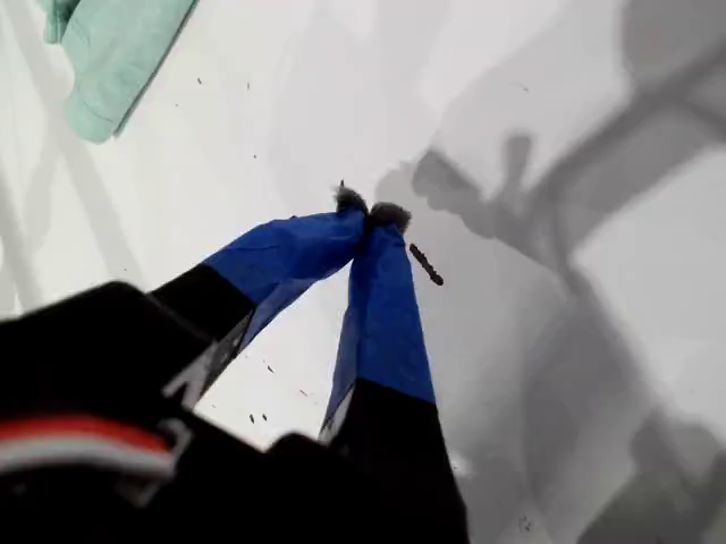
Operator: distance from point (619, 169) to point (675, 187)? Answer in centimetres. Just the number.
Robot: 1.2
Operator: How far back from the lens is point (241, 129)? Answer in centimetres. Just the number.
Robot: 21.0
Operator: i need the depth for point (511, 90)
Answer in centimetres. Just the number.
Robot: 14.0
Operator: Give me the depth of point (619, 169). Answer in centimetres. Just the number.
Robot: 12.8
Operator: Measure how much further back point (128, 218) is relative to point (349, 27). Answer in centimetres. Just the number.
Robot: 11.6
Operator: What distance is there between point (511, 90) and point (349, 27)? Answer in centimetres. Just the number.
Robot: 5.7
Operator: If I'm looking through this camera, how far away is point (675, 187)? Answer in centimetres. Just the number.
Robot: 12.2
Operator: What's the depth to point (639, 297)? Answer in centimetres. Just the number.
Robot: 13.1
